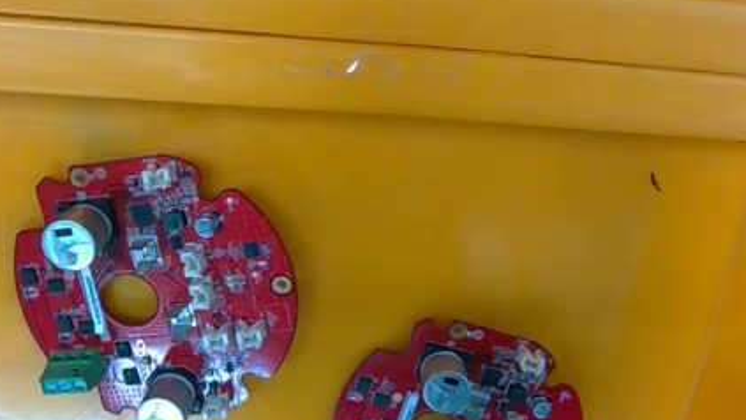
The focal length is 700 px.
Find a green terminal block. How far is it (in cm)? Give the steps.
Position in the image: (64, 373)
Edges: (43, 372), (104, 372)
Apparent span = 104 - 43 = 61 px
True span ≈ 1.9 cm
Distance from the camera = focal length * true span / apparent span = 700 * 1.9 / 61 = 21.8 cm
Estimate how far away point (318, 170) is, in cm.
22.3
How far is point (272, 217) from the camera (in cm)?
22.7
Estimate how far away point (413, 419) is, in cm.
25.4
